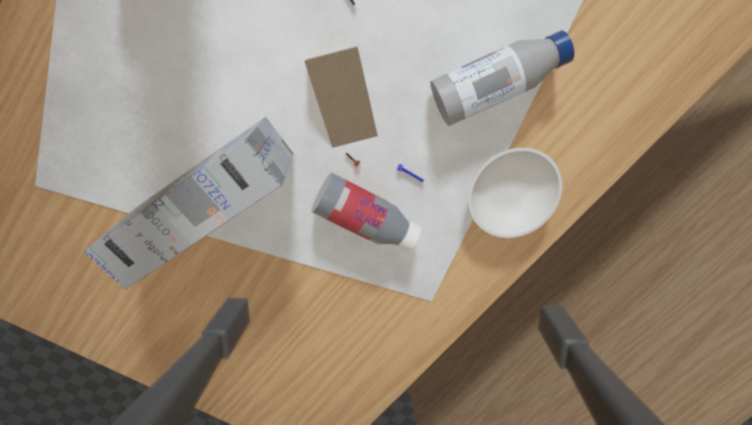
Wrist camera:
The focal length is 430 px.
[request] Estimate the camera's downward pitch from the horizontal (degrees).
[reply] about 67°
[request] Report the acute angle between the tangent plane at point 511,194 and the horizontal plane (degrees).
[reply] about 0°
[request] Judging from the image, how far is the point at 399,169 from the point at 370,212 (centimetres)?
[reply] about 5.7 centimeters
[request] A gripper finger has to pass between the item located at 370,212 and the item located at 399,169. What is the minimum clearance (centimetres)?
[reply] about 3.2 centimeters
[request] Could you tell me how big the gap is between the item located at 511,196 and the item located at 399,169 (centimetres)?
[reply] about 4.7 centimeters
